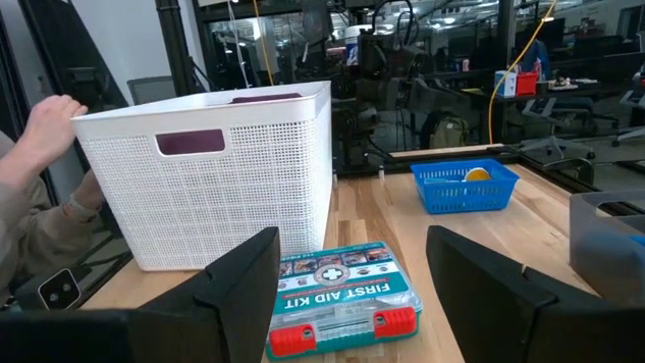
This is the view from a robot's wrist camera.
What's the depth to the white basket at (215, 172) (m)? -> 0.396m.
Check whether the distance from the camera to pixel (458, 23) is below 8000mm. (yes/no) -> Yes.
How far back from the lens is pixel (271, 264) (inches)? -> 3.6in.
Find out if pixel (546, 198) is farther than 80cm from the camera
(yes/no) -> No.
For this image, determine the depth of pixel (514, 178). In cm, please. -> 50.8cm.
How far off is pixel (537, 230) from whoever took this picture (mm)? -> 465mm.
